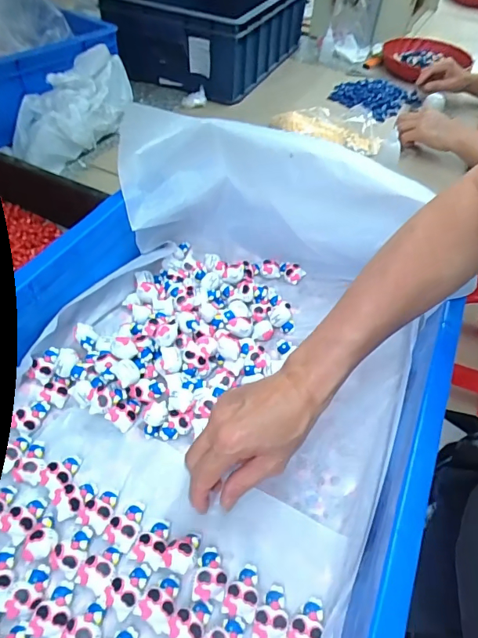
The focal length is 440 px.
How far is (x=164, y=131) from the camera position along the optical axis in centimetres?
49.5

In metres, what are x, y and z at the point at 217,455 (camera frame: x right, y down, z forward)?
(-0.015, 0.099, 0.324)

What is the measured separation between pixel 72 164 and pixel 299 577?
0.729 m

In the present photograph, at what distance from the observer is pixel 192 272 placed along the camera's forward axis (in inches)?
21.92

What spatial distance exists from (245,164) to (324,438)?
30.1cm

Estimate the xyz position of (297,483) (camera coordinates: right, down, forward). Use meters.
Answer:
(0.054, 0.152, 0.411)

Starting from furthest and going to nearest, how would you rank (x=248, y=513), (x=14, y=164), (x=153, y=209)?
(x=14, y=164) → (x=153, y=209) → (x=248, y=513)

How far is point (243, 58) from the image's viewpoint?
3.068 ft

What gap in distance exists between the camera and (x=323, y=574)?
1.156ft

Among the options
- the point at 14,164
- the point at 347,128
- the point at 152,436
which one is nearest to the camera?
the point at 152,436

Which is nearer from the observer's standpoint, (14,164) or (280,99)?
(14,164)

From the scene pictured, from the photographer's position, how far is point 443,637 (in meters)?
0.274

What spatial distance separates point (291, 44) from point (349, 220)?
908 mm

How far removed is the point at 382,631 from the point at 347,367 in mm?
167

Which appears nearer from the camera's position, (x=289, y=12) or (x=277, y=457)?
(x=277, y=457)

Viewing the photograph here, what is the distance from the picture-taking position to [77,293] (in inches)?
18.84

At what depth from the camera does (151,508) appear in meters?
0.383

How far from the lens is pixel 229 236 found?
582 mm

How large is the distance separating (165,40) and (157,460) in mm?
872

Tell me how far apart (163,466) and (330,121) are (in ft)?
2.445

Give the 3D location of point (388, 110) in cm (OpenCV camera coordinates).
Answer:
(34.9, -48.9, 100.1)

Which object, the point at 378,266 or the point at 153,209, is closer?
the point at 378,266

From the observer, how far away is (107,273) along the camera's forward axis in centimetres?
50.5
